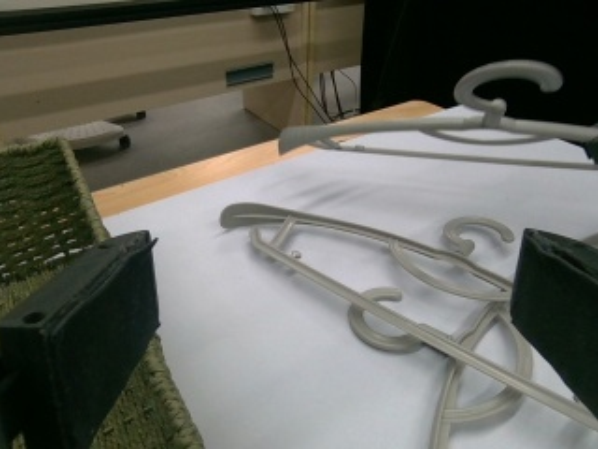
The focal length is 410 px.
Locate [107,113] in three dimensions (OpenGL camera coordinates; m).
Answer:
(-0.650, 0.377, -1.358)

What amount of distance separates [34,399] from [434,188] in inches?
18.84

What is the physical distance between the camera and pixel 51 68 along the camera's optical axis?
1.198 m

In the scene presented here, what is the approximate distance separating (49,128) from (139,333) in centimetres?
145.0

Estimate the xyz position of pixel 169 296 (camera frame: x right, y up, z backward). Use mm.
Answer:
(-111, -61, -344)

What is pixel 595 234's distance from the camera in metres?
0.385

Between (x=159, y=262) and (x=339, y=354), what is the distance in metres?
0.187

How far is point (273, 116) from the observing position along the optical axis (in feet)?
6.678

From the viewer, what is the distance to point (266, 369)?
0.949 ft

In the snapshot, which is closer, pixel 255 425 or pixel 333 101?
pixel 255 425

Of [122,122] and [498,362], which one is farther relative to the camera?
[122,122]

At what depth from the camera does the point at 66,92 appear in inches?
49.28

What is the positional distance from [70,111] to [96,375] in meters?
1.458

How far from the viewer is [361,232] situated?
0.400 metres

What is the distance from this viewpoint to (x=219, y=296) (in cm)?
34.5

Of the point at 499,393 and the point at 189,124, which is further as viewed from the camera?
the point at 189,124

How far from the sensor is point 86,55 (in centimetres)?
123.6
